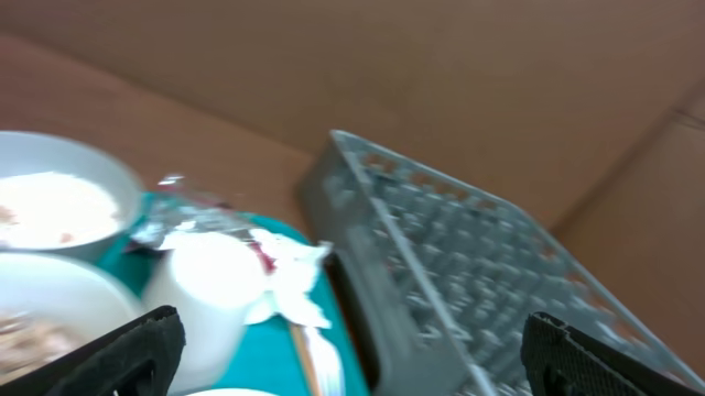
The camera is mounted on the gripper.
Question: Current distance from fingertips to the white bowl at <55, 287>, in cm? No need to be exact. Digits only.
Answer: 20

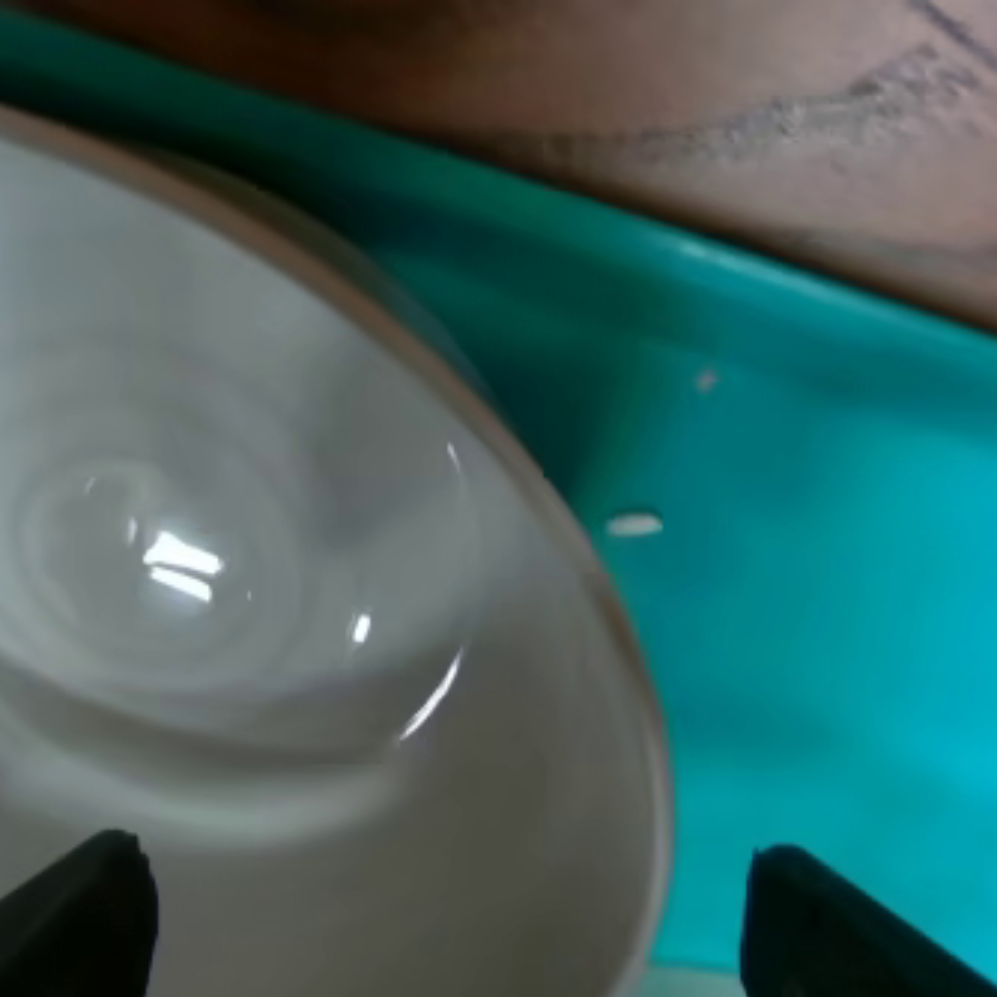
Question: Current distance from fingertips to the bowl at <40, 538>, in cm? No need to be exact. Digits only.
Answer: 6

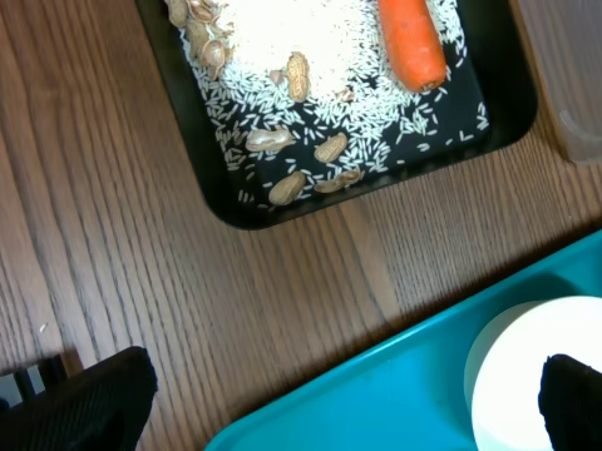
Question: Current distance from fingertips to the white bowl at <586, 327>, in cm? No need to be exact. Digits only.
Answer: 18

